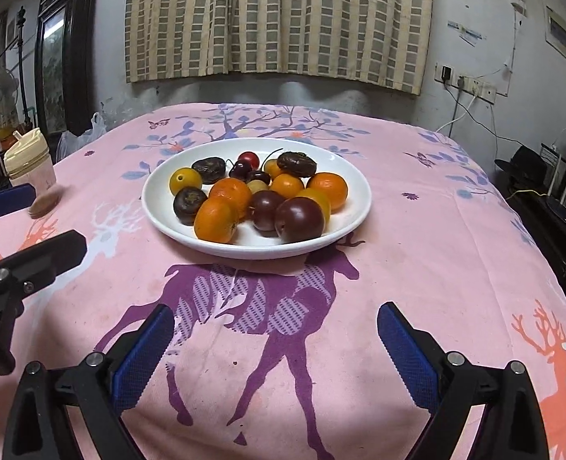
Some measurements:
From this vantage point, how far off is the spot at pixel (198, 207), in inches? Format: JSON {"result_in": 9.3}
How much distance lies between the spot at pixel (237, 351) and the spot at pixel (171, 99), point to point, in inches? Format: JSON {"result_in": 53.1}
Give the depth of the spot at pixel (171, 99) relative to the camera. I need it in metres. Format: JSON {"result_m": 1.119}
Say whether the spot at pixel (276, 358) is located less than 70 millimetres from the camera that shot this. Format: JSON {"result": false}
